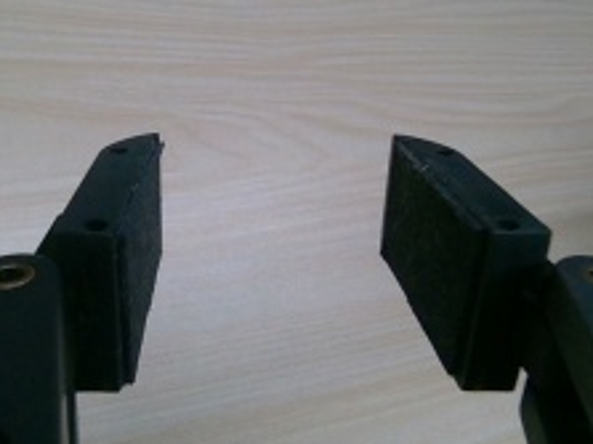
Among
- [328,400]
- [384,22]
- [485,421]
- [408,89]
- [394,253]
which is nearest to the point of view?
[394,253]

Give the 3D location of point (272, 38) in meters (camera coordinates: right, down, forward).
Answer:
(-0.013, -0.096, 0.295)

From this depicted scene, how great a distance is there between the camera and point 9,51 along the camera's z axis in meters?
0.226

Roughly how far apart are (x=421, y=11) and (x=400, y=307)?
0.711 feet

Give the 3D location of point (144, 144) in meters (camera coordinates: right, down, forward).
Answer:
(-0.029, -0.015, 0.108)

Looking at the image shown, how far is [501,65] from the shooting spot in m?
0.367

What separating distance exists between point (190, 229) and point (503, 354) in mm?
144

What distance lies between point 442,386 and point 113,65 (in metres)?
0.187

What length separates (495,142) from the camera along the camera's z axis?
0.319 m

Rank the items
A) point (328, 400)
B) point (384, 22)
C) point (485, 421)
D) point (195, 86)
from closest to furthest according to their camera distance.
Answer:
point (328, 400)
point (485, 421)
point (195, 86)
point (384, 22)

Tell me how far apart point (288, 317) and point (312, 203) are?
0.055m

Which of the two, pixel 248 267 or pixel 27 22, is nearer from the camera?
pixel 248 267

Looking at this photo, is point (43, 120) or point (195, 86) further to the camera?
point (195, 86)

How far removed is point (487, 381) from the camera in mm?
92

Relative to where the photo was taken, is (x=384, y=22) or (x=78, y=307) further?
(x=384, y=22)

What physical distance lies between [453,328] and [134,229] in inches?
2.00

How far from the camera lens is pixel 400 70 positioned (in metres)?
0.323

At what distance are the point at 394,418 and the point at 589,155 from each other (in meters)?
0.220

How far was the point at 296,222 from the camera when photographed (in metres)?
0.237

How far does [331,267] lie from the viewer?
23.1cm

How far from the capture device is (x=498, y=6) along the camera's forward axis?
1.348 ft

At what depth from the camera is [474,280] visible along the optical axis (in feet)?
0.281

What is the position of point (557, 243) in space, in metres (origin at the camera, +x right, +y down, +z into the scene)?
(0.124, 0.010, 0.292)
